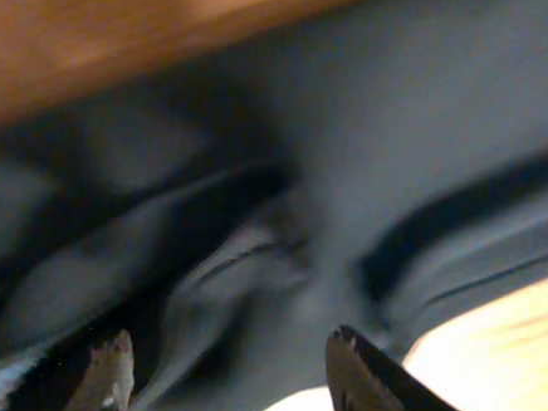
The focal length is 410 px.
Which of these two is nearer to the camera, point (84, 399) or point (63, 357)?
point (84, 399)

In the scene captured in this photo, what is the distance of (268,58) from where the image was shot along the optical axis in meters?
0.137

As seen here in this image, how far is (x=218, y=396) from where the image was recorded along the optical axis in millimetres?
194

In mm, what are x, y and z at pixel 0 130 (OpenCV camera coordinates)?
(-90, -25, 125)

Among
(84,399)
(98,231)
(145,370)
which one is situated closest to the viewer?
(84,399)

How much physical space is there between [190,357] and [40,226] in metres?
0.086

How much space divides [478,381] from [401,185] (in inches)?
5.19

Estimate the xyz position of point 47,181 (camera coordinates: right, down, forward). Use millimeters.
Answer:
(-79, -8, 133)

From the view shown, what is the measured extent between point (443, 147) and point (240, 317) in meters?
0.108

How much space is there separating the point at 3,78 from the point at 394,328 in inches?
7.51

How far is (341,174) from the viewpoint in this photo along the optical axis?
161 mm

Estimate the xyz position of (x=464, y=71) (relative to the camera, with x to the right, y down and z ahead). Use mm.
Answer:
(69, -49, 156)

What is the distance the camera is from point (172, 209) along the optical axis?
0.151m

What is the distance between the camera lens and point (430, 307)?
20.0 centimetres

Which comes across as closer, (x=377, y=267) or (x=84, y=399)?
(x=84, y=399)

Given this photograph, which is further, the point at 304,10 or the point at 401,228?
the point at 401,228

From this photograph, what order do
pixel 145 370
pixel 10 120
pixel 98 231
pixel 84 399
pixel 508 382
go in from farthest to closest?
pixel 508 382 → pixel 145 370 → pixel 98 231 → pixel 10 120 → pixel 84 399

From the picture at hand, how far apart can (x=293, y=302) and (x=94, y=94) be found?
0.115m

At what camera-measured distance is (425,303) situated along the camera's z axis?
0.198 metres

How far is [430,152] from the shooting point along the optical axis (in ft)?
0.546

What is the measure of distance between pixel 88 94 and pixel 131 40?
0.022 m

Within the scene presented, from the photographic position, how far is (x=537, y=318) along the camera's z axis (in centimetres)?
21.9

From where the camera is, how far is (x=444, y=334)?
0.689 feet
